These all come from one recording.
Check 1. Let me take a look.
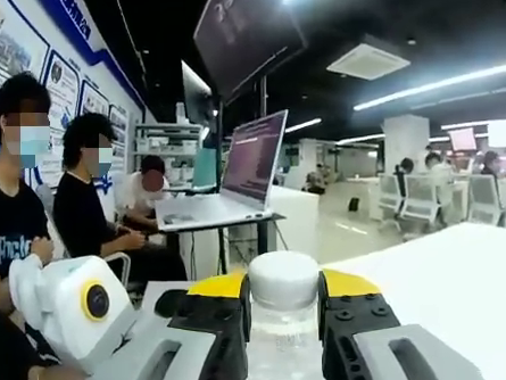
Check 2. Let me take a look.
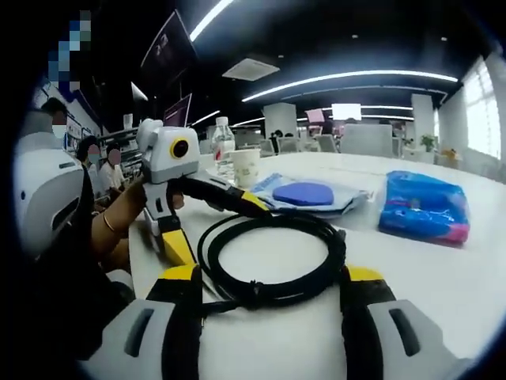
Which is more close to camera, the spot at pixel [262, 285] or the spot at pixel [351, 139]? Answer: The spot at pixel [262, 285]
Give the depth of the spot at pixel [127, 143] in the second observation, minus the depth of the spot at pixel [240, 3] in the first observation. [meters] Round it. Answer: 2.62 metres
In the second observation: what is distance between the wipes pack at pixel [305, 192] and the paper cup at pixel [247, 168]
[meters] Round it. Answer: 0.15 metres
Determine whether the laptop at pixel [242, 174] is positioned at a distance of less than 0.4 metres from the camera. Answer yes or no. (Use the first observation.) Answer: No
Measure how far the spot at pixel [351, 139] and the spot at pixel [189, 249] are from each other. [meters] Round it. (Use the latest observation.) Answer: 1.51 metres
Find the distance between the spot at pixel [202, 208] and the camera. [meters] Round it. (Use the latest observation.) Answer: 0.28 metres
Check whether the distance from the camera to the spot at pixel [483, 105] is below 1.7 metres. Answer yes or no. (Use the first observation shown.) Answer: No
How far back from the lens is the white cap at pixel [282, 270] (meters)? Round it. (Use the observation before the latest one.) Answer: 0.11 metres
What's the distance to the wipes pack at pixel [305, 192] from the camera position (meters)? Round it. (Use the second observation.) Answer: 0.27 metres
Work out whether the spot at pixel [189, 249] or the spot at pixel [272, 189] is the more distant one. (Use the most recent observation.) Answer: The spot at pixel [272, 189]
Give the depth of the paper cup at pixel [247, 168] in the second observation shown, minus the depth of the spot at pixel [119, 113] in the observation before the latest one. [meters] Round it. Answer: -2.94 metres
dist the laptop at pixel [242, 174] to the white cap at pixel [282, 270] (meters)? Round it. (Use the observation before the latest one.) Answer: 0.58 metres
